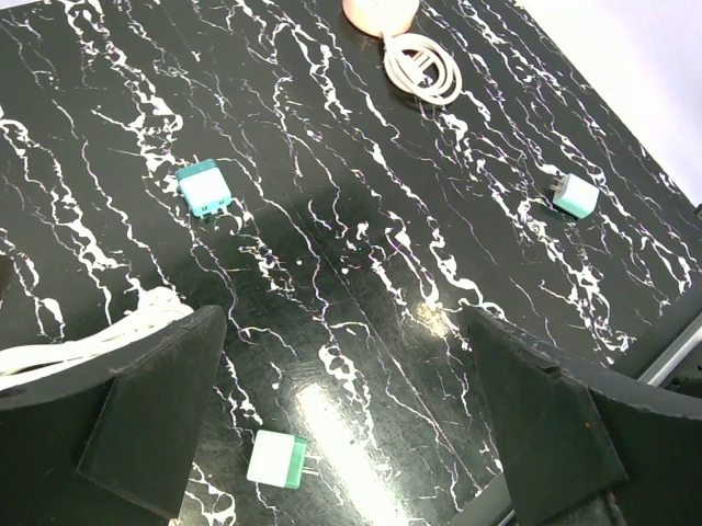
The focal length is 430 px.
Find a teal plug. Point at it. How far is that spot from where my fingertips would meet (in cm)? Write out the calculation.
Where the fingertips would meet: pixel (347, 322), depth: about 14.9 cm
Teal plug: pixel (576, 196), depth: about 53.1 cm
Ahead = object depth - fingertip depth = 53.1 - 14.9 = 38.2 cm
Right of the fingertips: about 28.2 cm
Down from the fingertips: about -10.7 cm
Total distance = sqrt(ahead^2 + right^2 + down^2) = sqrt(38.2^2 + 28.2^2 + (-10.7)^2) = 48.7 cm
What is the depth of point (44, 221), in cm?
40.1
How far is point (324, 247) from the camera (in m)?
0.459
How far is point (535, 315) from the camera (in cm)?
49.2
